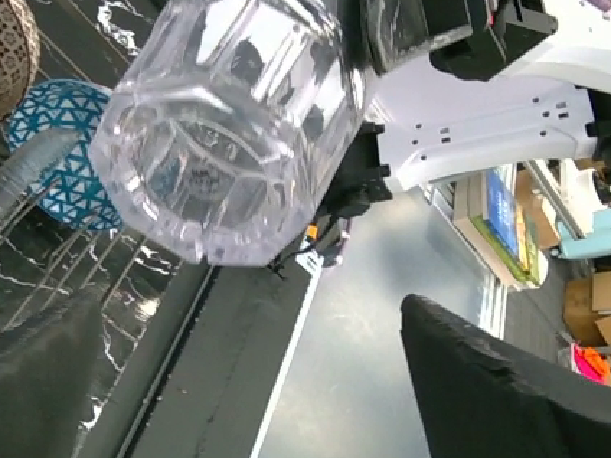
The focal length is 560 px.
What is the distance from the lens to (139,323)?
1.632 ft

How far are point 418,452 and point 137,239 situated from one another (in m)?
0.488

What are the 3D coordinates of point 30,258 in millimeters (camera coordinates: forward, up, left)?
(437, -24, 222)

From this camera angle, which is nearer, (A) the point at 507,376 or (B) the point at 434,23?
(A) the point at 507,376

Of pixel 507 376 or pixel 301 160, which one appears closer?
pixel 507 376

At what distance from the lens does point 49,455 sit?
10.9cm

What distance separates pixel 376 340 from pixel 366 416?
0.338 ft

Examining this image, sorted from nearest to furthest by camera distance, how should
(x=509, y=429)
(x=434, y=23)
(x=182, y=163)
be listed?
(x=509, y=429)
(x=182, y=163)
(x=434, y=23)

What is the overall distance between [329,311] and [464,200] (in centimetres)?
44.0

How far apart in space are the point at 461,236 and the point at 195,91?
94.0 centimetres

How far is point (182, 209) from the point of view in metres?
0.161

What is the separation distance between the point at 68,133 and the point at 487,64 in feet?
0.850

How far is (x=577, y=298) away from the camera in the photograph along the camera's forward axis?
156.86 inches

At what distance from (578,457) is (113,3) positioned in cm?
61.1

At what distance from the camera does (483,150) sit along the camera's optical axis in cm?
55.1

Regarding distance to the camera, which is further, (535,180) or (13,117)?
(535,180)

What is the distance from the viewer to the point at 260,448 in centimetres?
56.0

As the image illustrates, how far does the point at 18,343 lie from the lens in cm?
9.7

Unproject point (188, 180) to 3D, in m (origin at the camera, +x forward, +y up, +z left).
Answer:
(0.157, 0.014, 0.033)

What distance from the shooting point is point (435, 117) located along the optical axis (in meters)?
0.911

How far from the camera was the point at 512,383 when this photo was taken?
90 millimetres

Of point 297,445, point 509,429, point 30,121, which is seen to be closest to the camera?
point 509,429

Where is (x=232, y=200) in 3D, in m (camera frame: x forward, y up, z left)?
(0.157, 0.008, 0.021)
